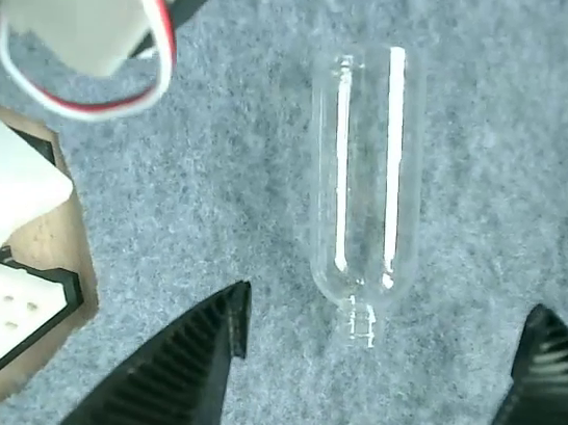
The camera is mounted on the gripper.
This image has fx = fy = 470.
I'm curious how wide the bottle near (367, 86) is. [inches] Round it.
I'd say 2 inches.
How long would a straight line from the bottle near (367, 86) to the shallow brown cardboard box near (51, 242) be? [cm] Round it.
Close to 14 centimetres.
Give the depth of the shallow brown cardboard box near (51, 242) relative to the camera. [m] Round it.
Estimated at 0.19 metres.
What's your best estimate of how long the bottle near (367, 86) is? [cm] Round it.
Around 13 centimetres, longest side.
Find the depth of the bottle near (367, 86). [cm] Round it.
Depth: 20 centimetres.
